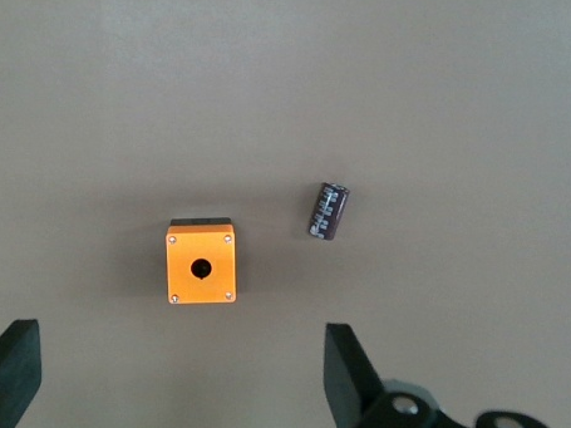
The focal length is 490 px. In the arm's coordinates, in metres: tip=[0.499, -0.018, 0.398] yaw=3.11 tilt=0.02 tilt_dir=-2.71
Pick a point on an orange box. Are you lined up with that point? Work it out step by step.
Orange box: pixel (200, 245)
Going straight down, the gripper lands at: (200, 173)
Gap right in the image ≈ -0.001 m
Gap up in the image ≈ -0.068 m
Image right, in the arm's axes = (cos(yaw), sin(yaw)) = (cos(3.11), sin(3.11)) = (-1.000, 0.032)
Image up, in the arm's axes = (-sin(yaw), cos(yaw)) = (-0.032, -1.000)
Move = gap right × image right + gap up × image up = -0.001 × (-1.000, 0.032) + (-0.068) × (-0.032, -1.000) = (0.003, 0.068) m
Target = tip + move = (0.499, -0.018) + (0.003, 0.068) = (0.502, 0.050) m
Length of the move = √(0.003² + 0.068²) = 0.068 m
Lined up (within 0.02 m)? 0.068 ≥ 0.02, so no
